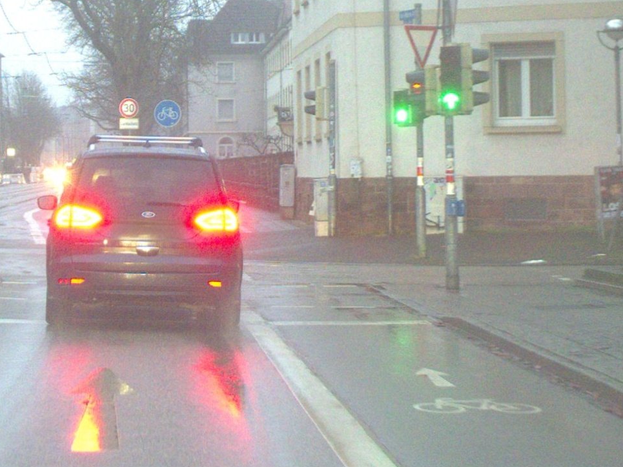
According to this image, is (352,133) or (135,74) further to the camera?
(135,74)

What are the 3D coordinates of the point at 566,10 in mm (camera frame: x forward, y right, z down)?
(39822, 4576, -3975)

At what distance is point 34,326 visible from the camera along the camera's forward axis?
20641mm

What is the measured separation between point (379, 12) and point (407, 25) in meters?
0.62

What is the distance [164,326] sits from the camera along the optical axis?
21053 mm

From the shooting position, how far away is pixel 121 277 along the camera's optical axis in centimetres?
1971

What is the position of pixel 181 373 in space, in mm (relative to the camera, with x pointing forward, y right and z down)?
(16294, -954, 1021)

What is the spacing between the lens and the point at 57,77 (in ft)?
223

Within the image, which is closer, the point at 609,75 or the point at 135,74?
the point at 609,75

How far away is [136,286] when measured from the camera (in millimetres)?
19682

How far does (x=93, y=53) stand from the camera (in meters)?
68.0

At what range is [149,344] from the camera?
19628 mm

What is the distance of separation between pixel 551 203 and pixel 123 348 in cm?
2277

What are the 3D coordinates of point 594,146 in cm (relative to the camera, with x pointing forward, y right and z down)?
(3980, 506, -156)

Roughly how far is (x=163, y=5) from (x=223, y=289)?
51529 millimetres

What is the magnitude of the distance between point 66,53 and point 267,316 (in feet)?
160

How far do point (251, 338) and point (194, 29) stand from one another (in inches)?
1936

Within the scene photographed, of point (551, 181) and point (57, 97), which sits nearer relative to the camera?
point (551, 181)

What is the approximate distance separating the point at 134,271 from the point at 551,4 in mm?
21531

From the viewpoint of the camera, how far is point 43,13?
6762 centimetres

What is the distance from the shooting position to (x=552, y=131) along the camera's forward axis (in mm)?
39962
